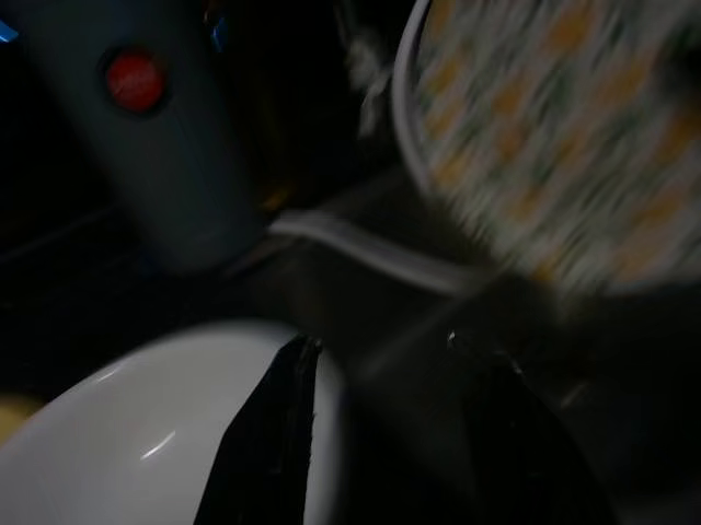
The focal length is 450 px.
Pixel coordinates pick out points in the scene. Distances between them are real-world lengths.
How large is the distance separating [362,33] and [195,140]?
240 mm

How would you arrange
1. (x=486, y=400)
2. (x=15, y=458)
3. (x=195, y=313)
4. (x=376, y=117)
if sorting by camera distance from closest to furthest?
(x=486, y=400)
(x=15, y=458)
(x=195, y=313)
(x=376, y=117)

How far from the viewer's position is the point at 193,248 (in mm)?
374

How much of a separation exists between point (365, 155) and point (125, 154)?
0.846ft

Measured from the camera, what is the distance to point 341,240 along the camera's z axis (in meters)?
0.449

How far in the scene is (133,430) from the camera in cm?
20.8

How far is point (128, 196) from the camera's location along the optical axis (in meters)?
0.349

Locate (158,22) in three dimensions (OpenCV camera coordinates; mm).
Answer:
(-133, -163, 298)

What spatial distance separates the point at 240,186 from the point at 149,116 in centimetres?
9.2

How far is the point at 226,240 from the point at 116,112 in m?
0.127

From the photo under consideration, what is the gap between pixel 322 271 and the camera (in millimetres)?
439

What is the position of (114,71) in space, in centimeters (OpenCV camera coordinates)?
(-16.0, -12.8, 29.4)

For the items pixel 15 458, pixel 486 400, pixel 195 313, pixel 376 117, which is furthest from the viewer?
pixel 376 117

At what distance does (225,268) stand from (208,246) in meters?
0.031

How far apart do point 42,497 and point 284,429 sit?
0.587 feet

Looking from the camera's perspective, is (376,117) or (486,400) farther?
(376,117)

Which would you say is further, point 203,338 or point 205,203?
point 205,203

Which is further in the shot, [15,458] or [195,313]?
[195,313]

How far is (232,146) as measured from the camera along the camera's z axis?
37.1 centimetres

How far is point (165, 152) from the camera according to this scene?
0.331 metres

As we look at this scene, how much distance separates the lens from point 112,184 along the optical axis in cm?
34.9

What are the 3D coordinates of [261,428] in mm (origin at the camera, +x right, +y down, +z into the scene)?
(-16, 28, 75)

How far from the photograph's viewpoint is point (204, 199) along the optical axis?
36.0 cm
